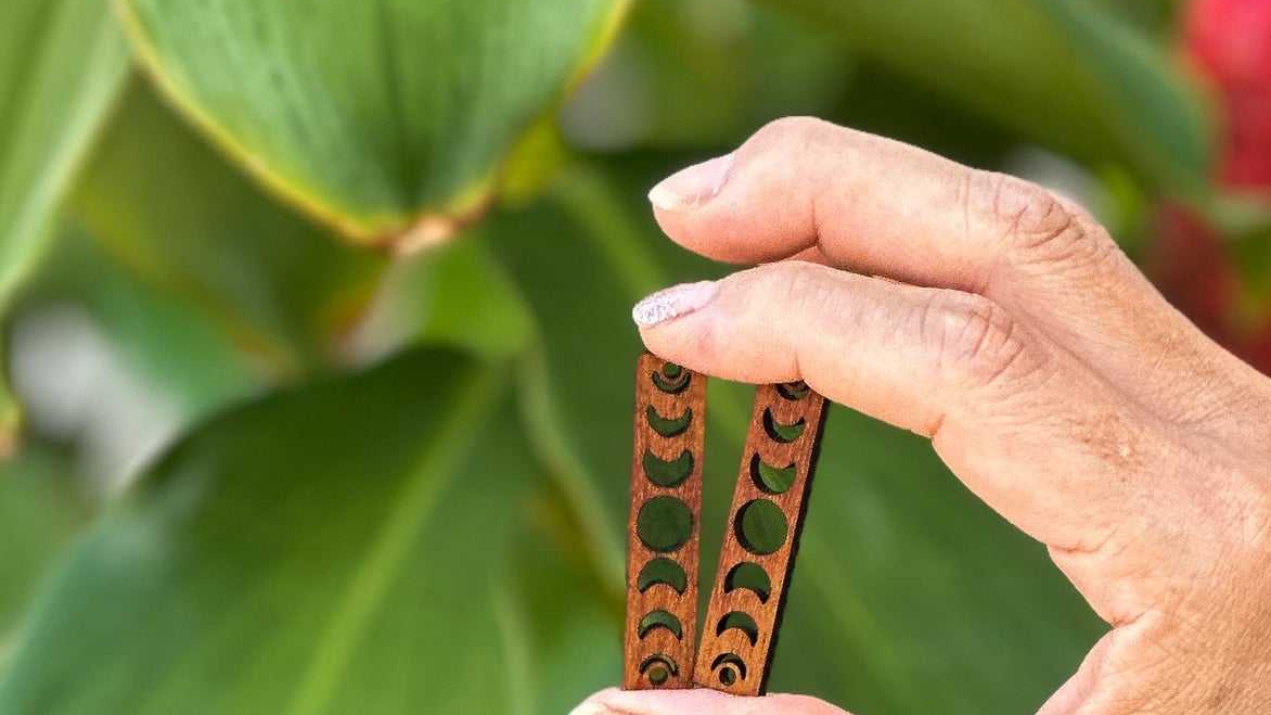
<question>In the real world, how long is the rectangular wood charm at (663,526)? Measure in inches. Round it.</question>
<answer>2 inches</answer>
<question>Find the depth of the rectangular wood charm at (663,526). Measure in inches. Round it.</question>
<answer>16 inches</answer>
